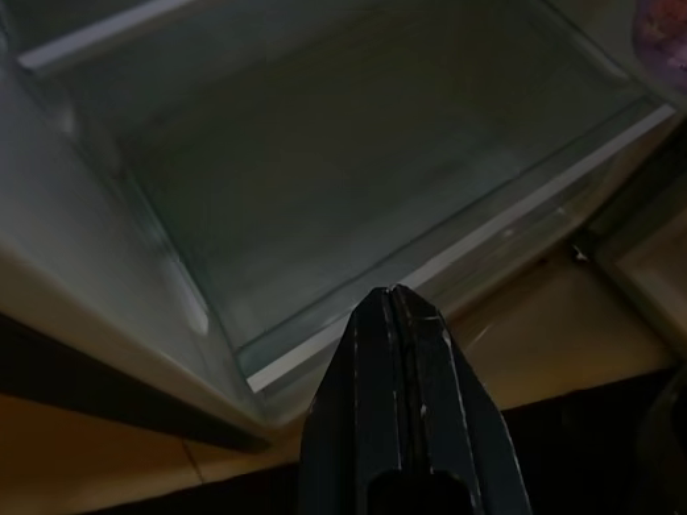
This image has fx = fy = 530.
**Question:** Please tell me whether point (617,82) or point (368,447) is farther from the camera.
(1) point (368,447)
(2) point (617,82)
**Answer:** 2

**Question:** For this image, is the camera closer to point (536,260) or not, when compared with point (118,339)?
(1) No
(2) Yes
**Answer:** 1

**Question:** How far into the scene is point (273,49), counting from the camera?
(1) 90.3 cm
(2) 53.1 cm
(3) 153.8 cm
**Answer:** 2

